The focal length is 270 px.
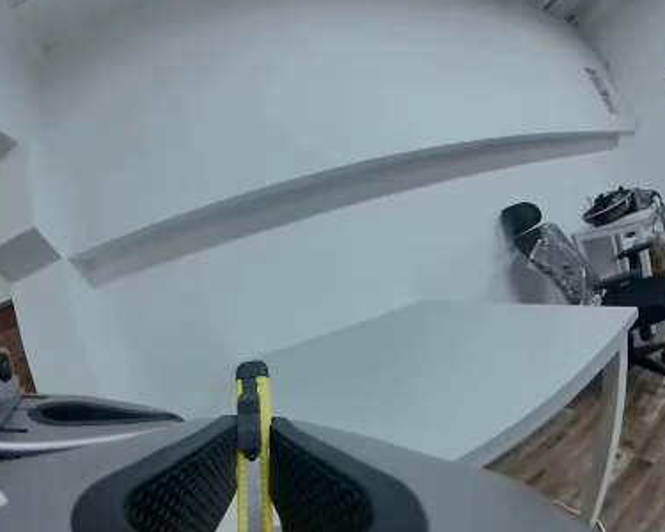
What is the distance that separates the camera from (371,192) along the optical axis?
1.438 meters

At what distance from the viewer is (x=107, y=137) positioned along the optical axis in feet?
3.148

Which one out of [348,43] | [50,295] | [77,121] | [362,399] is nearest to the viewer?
[362,399]

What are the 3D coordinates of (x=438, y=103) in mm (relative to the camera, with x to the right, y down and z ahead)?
(650, -932, 1456)

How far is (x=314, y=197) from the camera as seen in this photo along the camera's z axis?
4.438 feet

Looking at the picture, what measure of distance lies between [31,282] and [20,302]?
0.127 meters

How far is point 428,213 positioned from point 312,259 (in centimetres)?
71.5

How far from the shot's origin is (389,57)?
1.416 meters

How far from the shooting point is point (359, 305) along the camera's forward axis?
1355 mm

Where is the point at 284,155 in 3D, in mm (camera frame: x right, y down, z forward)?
(-204, -514, 1178)

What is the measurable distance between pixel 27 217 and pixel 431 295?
2.024 m

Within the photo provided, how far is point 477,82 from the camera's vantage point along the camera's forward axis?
158.3 cm

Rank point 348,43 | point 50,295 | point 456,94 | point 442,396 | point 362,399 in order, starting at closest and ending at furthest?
point 442,396
point 362,399
point 50,295
point 348,43
point 456,94

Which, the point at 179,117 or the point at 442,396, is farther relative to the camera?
the point at 179,117

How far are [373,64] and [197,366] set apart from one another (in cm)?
188.7

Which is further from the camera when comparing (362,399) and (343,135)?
(343,135)

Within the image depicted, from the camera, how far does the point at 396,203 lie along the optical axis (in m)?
1.470

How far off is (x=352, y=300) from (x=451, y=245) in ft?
2.224

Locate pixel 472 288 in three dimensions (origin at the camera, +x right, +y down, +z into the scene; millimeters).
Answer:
(828, 120, 1555)

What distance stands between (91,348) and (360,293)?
52.43 inches

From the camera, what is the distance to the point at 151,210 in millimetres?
995

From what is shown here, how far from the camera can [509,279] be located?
5.393 feet

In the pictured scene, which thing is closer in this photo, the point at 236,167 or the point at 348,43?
the point at 236,167
